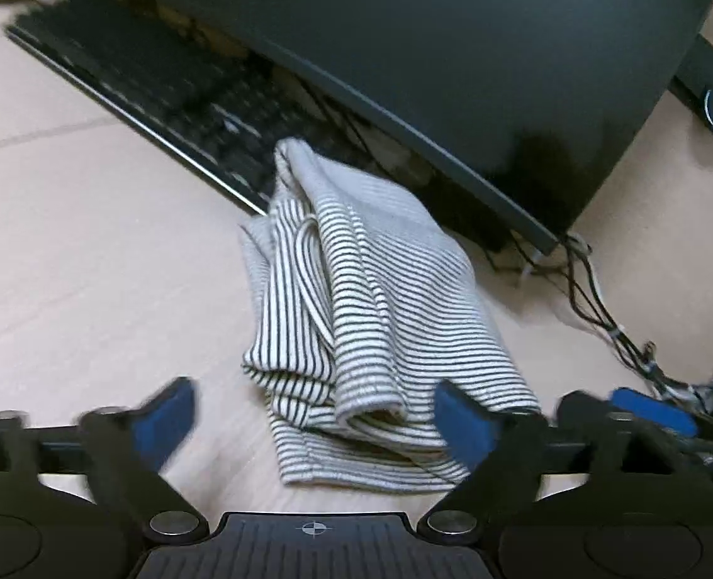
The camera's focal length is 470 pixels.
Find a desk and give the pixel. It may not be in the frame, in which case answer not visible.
x=47, y=260

